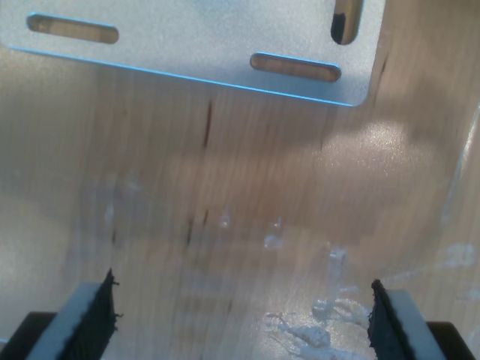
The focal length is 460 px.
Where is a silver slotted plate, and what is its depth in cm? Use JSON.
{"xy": [211, 45], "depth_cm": 15.6}
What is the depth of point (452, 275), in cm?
17.1
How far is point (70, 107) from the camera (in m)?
0.163
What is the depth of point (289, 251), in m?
0.171
